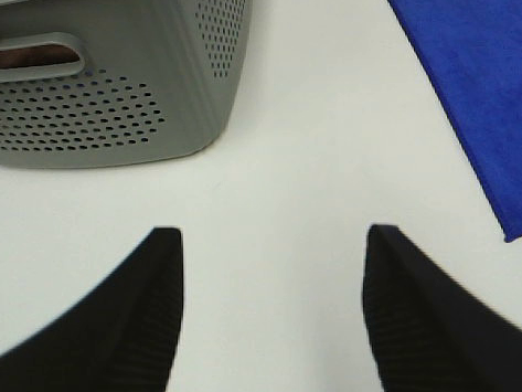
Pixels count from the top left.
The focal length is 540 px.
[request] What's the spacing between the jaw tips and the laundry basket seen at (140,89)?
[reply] 29.7 centimeters.
